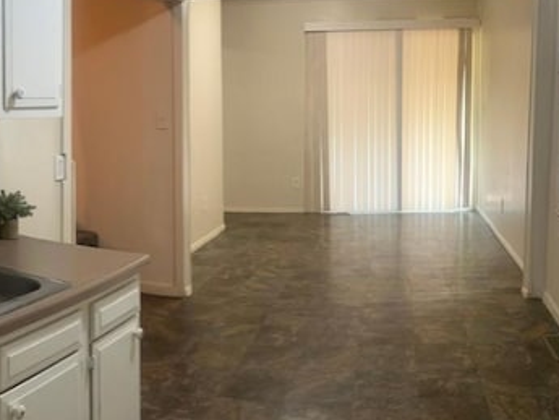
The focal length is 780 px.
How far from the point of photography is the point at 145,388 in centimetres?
374

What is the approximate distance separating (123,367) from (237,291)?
3125 mm

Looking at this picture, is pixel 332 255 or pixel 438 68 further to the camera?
pixel 438 68

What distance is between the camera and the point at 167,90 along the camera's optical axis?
204 inches

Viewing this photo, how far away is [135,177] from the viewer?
5353mm

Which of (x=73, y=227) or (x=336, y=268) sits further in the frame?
(x=336, y=268)

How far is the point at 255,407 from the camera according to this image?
11.7 ft

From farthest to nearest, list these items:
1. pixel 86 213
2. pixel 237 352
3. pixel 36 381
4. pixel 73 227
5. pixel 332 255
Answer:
pixel 332 255
pixel 86 213
pixel 237 352
pixel 73 227
pixel 36 381

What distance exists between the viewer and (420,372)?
4.08 m

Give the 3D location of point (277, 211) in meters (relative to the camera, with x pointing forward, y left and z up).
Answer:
(9.21, 0.03, -0.02)

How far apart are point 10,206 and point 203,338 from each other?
1966 millimetres

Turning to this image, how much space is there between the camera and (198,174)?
7117 millimetres

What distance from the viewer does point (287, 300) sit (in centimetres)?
541

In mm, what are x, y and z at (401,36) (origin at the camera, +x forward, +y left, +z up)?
(9043, -1364, 1970)

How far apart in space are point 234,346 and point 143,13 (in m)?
2.32

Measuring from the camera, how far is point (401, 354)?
435 centimetres

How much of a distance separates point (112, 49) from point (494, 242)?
4.09 metres

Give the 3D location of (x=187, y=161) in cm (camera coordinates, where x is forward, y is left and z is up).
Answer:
(529, 63, 33)

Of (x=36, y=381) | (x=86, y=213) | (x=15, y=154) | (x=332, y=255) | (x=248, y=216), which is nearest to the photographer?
(x=36, y=381)

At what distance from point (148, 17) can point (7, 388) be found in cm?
367

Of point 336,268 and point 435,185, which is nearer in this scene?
point 336,268

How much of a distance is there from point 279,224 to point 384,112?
1890mm

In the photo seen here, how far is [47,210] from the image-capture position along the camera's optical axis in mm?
3290
